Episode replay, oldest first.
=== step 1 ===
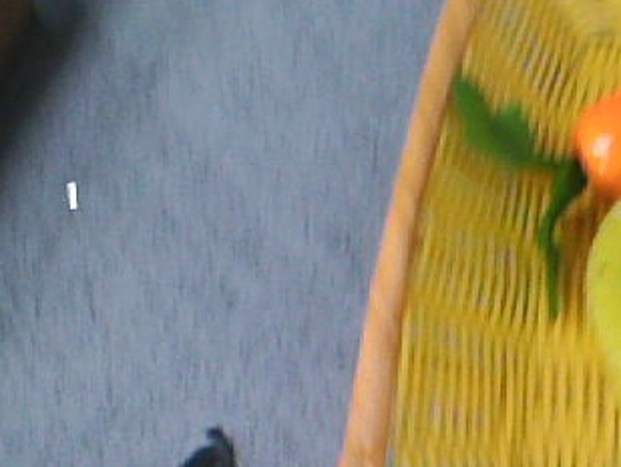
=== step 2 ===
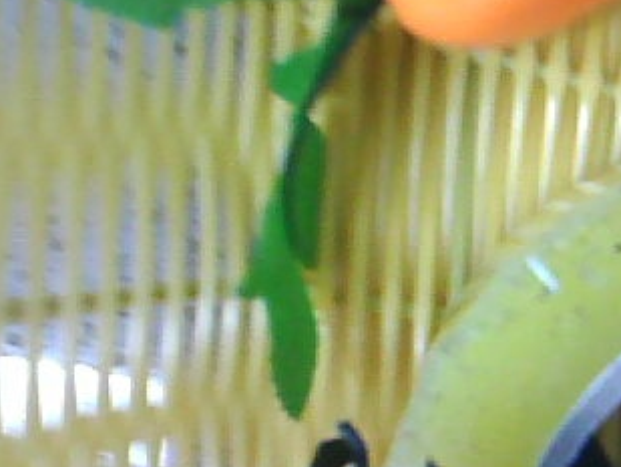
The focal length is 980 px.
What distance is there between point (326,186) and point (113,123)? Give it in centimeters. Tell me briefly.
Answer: That's roughly 4cm.
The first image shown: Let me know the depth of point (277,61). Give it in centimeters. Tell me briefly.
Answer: Approximately 51cm.
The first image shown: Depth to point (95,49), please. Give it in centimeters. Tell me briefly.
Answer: Its depth is about 57cm.
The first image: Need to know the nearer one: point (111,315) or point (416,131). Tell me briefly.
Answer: Closer: point (416,131)
